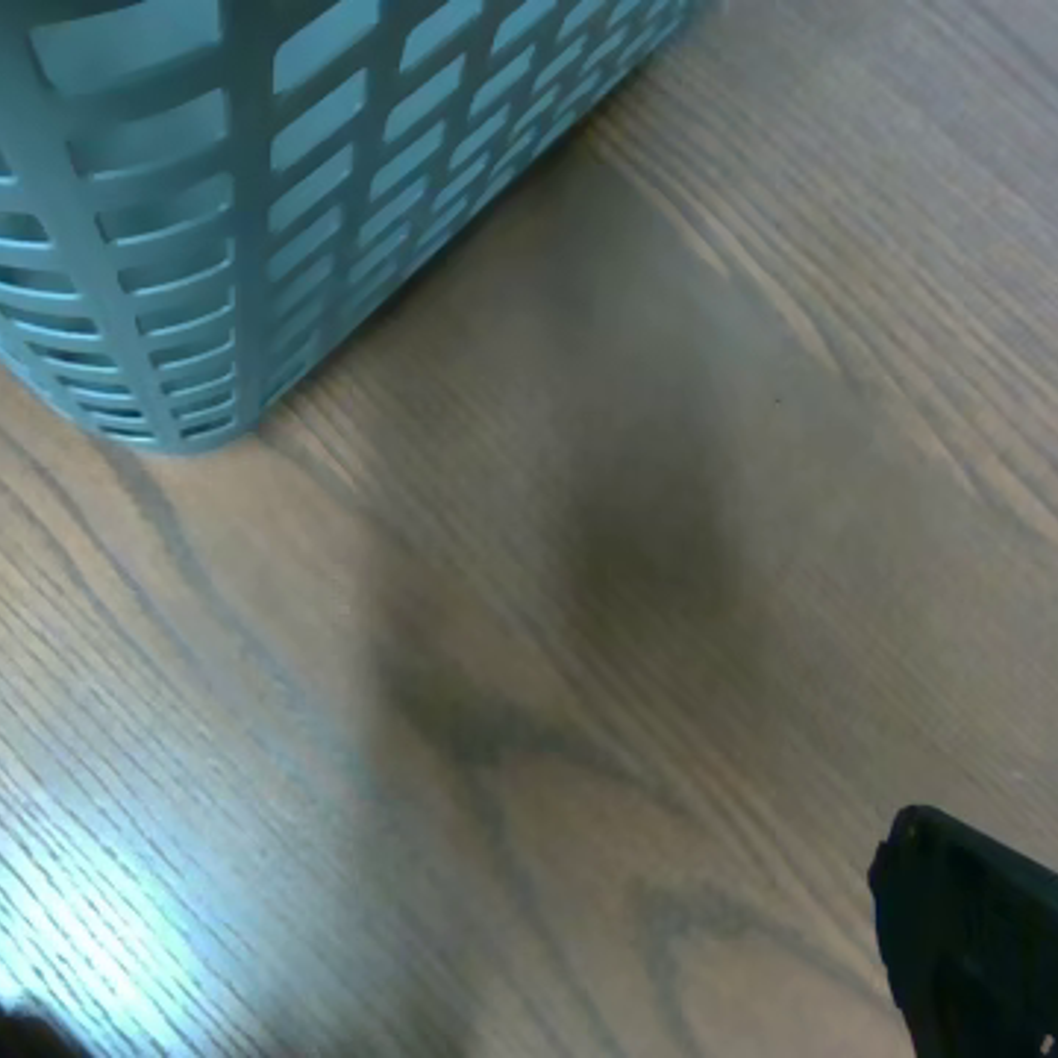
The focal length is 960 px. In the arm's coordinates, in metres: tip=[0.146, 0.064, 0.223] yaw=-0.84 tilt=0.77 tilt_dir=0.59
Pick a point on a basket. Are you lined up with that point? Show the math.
Basket: pixel (154, 177)
Going straight down, the gripper lands at: (308, 842)
Gap right in the image ≈ -0.037 m
Gap up in the image ≈ 0.106 m
Image right, in the arm's axes = (cos(yaw), sin(yaw)) = (cos(-0.84), sin(-0.84)) = (0.667, -0.745)
Image up, in the arm's axes = (-sin(yaw), cos(yaw)) = (0.745, 0.667)
Move = gap right × image right + gap up × image up = -0.037 × (0.667, -0.745) + 0.106 × (0.745, 0.667) = (0.054, 0.098) m
Goal = tip + move = (0.146, 0.064) + (0.054, 0.098) = (0.200, 0.162) m
Length of the move = √(0.054² + 0.098²) = 0.112 m
Lined up (within 0.02 m)? 0.112 ≥ 0.02, so no
